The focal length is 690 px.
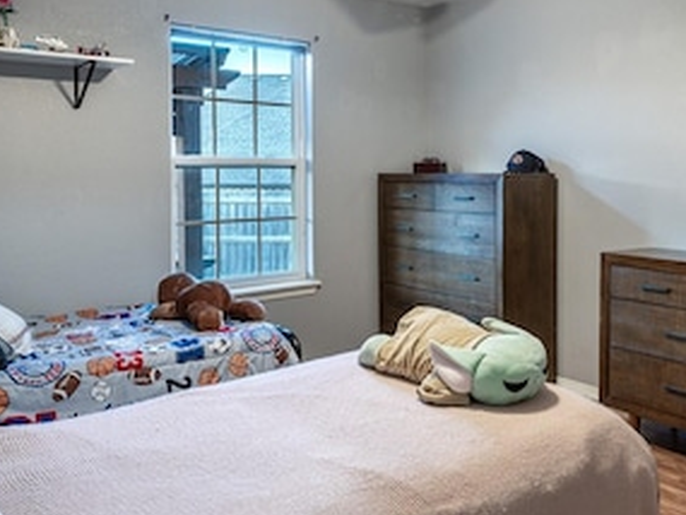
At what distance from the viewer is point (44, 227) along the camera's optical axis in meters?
3.58

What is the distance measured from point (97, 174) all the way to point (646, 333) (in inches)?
111

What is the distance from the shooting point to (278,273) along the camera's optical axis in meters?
4.41

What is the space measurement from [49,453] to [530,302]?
2.80m

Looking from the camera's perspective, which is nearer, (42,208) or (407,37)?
(42,208)

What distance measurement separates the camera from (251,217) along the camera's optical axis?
14.1ft

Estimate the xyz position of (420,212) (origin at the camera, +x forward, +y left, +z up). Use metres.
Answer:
(4.31, -0.50, 0.29)

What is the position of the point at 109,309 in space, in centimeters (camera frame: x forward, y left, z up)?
(366, 114, -24)

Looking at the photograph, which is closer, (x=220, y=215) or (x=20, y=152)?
(x=20, y=152)

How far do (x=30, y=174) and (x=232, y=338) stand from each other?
1343 mm

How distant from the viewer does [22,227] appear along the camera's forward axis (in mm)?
3522

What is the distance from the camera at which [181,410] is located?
6.46ft

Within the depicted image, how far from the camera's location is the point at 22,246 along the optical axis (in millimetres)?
3537

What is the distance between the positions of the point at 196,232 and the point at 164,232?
24cm

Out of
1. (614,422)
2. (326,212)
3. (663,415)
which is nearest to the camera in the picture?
(614,422)

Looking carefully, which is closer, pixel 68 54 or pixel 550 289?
pixel 68 54

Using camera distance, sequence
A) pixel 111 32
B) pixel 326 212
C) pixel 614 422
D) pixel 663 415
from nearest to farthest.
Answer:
1. pixel 614 422
2. pixel 663 415
3. pixel 111 32
4. pixel 326 212

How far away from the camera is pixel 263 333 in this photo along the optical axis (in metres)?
3.18

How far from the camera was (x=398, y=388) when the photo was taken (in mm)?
2043

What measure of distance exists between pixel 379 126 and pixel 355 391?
9.42 feet

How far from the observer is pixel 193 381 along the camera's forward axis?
2.93 m

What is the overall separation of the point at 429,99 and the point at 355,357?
9.54ft

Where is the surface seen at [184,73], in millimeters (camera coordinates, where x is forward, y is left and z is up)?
(3982, 884, 1059)
